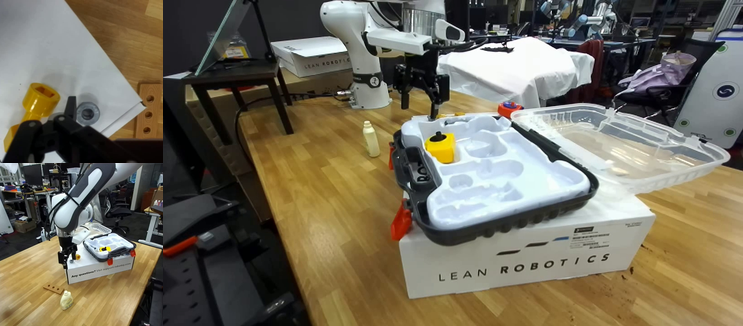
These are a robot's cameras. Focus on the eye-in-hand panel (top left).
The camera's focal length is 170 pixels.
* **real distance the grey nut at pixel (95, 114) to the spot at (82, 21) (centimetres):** 15.7
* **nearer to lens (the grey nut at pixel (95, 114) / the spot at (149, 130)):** grey nut at pixel (95, 114)
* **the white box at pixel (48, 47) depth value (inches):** 6.2
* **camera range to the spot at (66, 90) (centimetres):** 17.0
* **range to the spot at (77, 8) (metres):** 0.254
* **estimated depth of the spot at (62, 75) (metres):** 0.166
